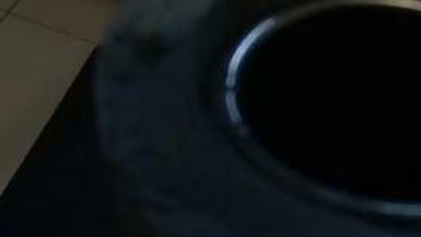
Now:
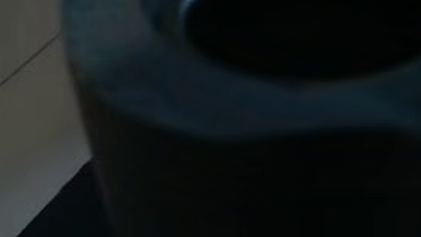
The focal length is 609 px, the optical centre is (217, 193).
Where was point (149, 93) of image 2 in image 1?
on the gripper
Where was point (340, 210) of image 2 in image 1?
on the gripper
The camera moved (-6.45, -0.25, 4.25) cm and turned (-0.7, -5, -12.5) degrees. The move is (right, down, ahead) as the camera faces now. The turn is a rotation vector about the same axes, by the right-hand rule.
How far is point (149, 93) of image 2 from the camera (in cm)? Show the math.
In image 1: it moves with the camera, so can't triangulate
Depth ≈ 3.5 cm
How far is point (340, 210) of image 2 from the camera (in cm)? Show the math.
In image 1: it moves with the camera, so can't triangulate
Depth ≈ 3.6 cm
